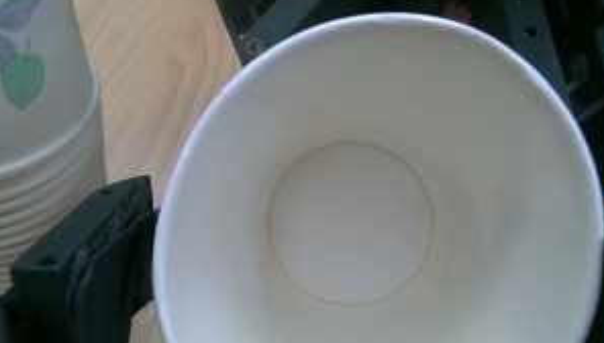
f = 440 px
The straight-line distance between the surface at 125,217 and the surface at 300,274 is 47 millimetres.
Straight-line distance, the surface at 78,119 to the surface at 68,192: 25 millimetres.
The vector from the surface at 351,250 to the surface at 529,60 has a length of 68 millimetres.
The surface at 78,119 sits 128 millimetres from the camera.
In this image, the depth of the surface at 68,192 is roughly 136 millimetres.
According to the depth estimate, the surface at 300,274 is 108 millimetres from the camera.
